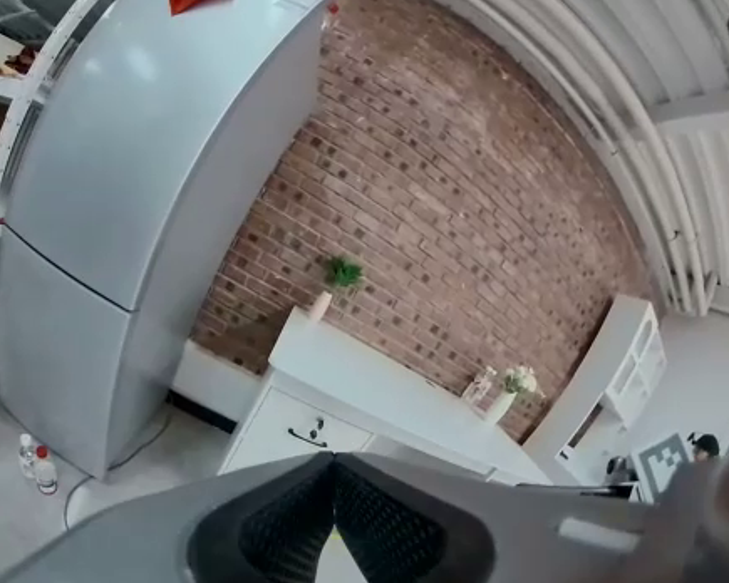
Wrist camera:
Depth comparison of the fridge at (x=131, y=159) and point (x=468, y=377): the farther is point (x=468, y=377).
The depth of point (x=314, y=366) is 61 cm.
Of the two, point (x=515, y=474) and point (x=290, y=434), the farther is point (x=515, y=474).
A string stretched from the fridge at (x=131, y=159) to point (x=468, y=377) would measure 161 cm.
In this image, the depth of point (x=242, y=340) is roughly 105 cm.
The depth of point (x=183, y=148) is 39 cm.
